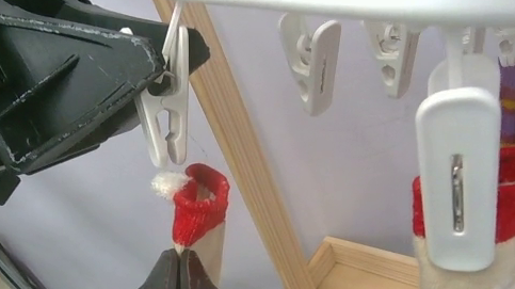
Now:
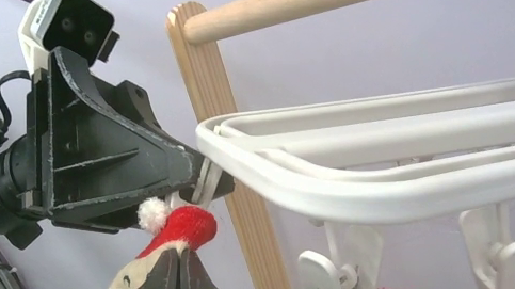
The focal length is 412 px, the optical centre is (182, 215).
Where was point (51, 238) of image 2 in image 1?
[29, 194]
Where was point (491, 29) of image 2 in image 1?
out of view
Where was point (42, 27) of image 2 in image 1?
out of view
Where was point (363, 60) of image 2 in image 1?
out of view
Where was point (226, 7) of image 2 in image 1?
out of view
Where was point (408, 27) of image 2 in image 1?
out of view
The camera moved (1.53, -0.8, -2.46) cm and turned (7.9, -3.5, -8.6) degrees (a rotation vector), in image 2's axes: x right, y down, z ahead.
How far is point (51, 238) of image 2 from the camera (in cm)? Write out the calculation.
Same point in image 1: (29, 194)
Lens distortion: small
With the camera's turn undone = (29, 194) rotated by (-7.9, 3.5, 8.6) degrees = (58, 230)
Disparity in y = 230 - 238 = -8 px, too small to triangulate
Depth by eye ≈ 69.7 cm
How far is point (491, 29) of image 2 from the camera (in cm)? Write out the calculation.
Same point in image 1: out of view, so can't triangulate
Depth by eye ≈ 45.3 cm
